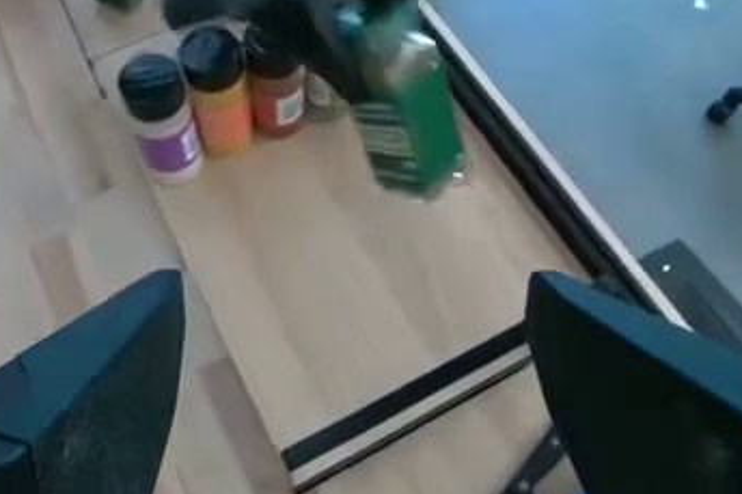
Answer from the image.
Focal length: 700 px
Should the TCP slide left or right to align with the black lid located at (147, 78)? left
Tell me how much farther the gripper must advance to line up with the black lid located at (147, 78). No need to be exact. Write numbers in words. thirty-eight centimetres
